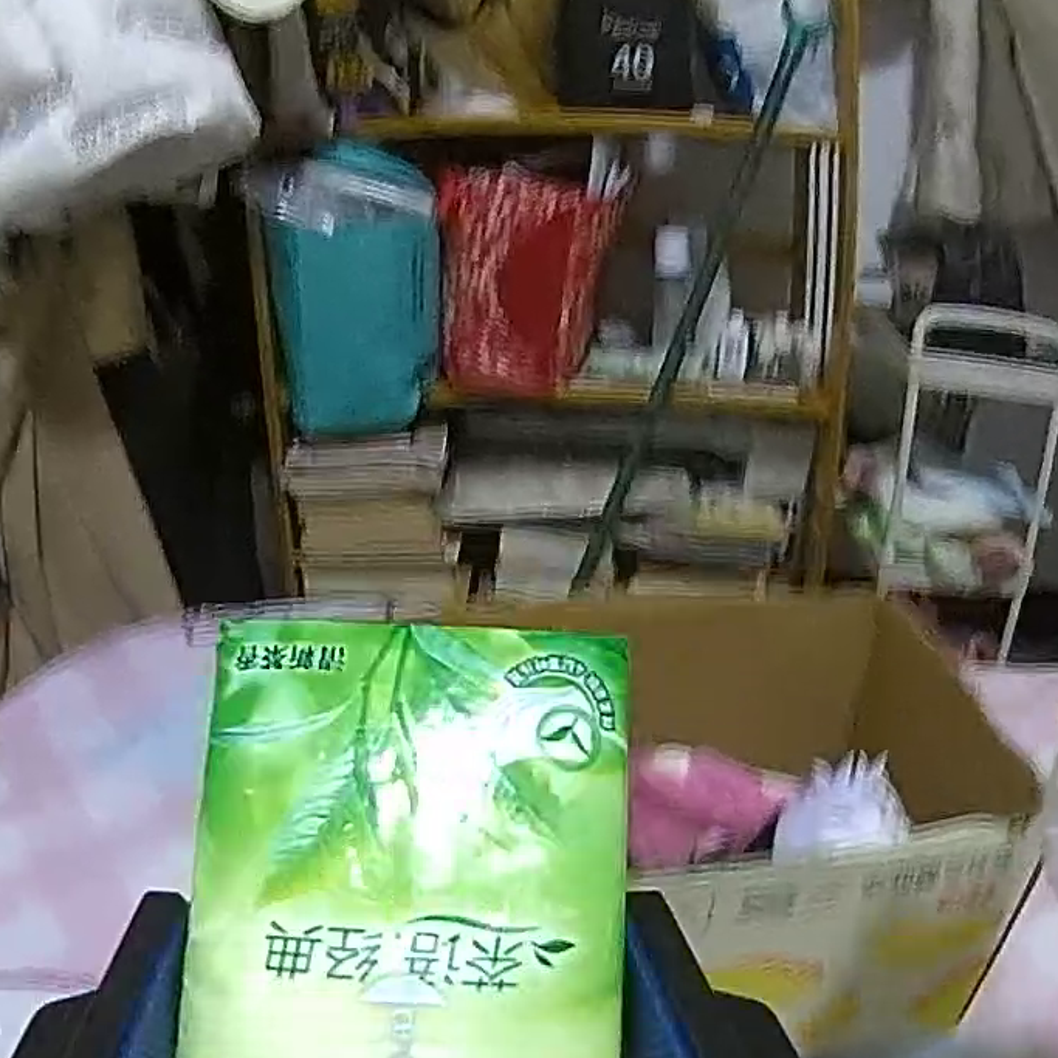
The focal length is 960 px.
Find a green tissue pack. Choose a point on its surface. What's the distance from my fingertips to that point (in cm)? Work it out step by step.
Where the fingertips would meet: at (401, 918), depth ~ 13.1 cm
Green tissue pack: at (408, 916), depth ~ 10.3 cm
Forward = object depth - fingertip depth = 10.3 - 13.1 = -2.8 cm
Right of the fingertips ~ 0.1 cm
Down from the fingertips ~ -0.8 cm
Total distance = sqrt(forward**2 + right**2 + down**2) = sqrt((-2.8)**2 + 0.1**2 + (-0.8)**2) = 2.9 cm
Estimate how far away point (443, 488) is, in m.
1.161
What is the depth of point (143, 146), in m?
0.687
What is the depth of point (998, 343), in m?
0.806
